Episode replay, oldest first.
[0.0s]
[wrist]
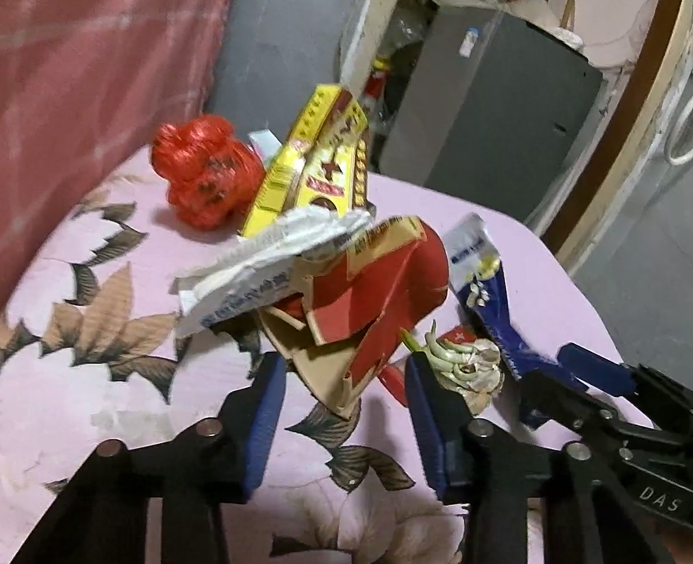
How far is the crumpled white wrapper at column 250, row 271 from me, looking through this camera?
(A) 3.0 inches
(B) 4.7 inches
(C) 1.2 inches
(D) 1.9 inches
B
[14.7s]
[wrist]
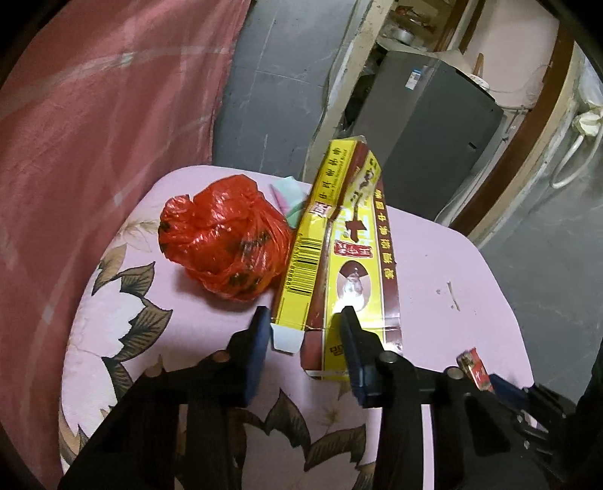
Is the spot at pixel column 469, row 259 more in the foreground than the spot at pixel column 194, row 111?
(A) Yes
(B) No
B
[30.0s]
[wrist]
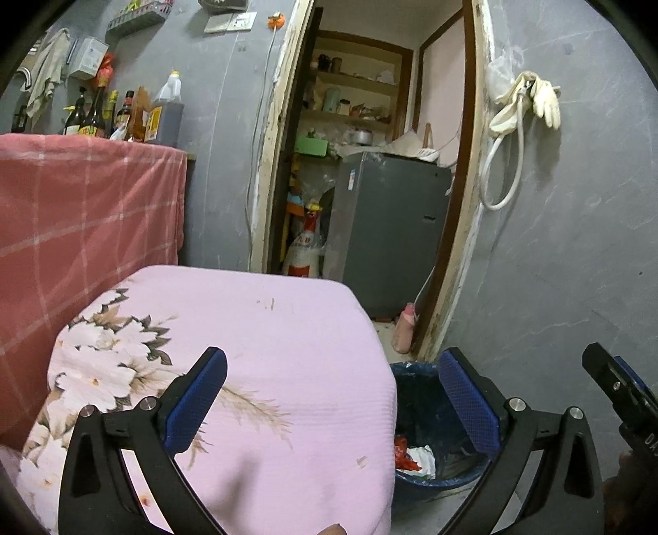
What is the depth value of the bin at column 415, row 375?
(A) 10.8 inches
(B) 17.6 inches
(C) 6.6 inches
B
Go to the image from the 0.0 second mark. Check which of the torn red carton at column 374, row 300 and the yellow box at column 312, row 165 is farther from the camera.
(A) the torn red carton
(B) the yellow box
B
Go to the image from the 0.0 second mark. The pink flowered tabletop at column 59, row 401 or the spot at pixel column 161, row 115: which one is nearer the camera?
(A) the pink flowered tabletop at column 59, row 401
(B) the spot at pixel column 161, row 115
A
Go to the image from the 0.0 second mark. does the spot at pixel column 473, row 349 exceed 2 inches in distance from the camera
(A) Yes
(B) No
A
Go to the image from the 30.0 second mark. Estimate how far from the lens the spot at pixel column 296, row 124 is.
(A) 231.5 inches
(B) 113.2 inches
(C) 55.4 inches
C
